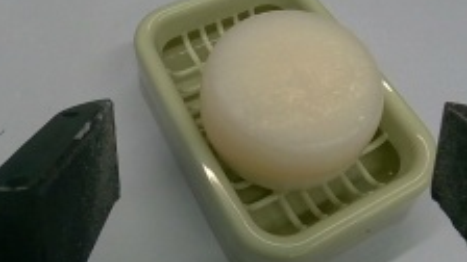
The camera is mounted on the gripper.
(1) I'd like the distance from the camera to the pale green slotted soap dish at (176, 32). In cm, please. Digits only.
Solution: 20.2
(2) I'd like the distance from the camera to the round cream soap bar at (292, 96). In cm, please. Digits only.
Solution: 15.3
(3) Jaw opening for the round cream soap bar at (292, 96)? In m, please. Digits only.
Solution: 0.063
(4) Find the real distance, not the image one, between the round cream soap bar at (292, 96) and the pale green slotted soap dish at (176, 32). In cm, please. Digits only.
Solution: 7.3
